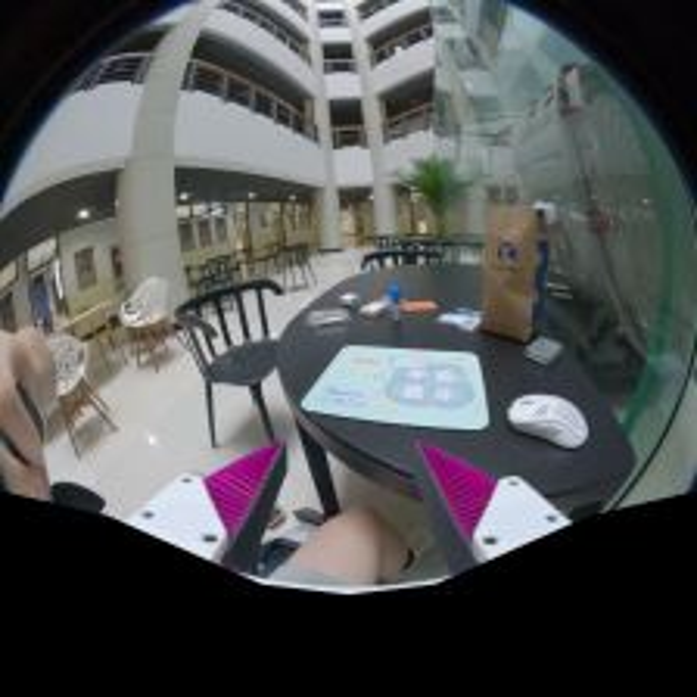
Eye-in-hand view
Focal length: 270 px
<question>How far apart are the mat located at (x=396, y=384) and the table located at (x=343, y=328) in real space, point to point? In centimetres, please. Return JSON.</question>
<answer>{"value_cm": 27.5}</answer>
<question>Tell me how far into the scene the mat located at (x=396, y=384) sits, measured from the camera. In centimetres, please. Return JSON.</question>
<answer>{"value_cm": 40.8}</answer>
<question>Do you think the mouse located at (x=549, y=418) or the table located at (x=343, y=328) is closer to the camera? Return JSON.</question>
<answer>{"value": "mouse"}</answer>
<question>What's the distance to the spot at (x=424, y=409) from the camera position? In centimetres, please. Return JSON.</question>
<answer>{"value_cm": 34.7}</answer>
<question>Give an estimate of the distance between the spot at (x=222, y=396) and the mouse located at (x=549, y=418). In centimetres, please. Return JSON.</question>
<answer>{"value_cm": 192.3}</answer>
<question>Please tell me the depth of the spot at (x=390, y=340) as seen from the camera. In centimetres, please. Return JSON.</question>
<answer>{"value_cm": 56.3}</answer>
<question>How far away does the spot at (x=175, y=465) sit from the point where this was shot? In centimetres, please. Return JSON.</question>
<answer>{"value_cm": 115.0}</answer>
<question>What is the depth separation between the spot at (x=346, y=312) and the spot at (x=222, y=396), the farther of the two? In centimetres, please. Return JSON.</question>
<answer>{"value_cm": 104.4}</answer>
